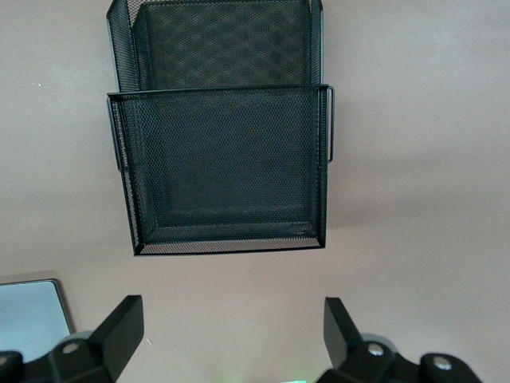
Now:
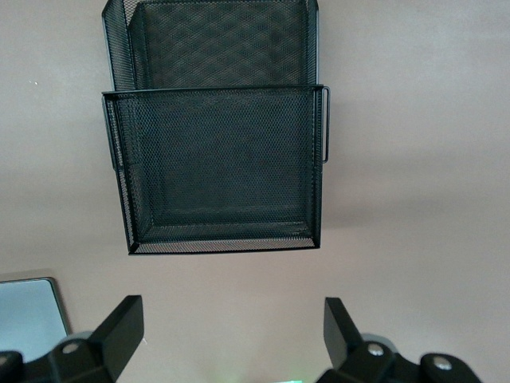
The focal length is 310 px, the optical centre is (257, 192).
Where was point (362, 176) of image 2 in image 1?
[365, 176]
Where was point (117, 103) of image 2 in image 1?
[122, 104]
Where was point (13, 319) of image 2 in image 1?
[17, 321]
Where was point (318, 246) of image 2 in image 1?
[323, 246]
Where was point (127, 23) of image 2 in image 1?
[131, 24]
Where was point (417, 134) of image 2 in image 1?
[420, 133]
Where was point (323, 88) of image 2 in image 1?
[328, 87]
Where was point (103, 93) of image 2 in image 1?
[109, 94]
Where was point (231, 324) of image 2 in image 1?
[235, 324]
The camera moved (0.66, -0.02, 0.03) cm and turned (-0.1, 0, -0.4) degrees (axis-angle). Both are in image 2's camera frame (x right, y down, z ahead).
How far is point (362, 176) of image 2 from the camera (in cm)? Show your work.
Match in image 1: (365, 176)
Lens distortion: small
Without the rotation = (365, 176) rotated by (0.1, 0, 0.4) degrees = (365, 176)
Shift in x = 365 - 362 = 3 px, too small to triangulate
Depth: about 52.7 cm
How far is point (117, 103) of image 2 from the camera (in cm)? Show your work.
Match in image 1: (122, 104)
Lens distortion: small
Without the rotation = (122, 104) rotated by (0.1, 0, 0.4) degrees = (123, 102)
Shift in x = 123 - 117 = 6 px, too small to triangulate
Depth: about 36.1 cm
